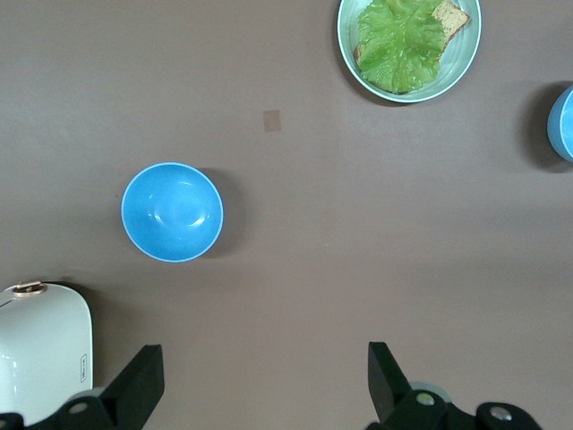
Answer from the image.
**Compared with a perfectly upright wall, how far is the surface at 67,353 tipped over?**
2 degrees.

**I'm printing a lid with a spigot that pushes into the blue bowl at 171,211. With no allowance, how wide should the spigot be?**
12.5 centimetres.

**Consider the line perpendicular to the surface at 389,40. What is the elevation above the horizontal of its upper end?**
84 degrees.

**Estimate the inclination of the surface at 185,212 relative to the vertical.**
86 degrees.

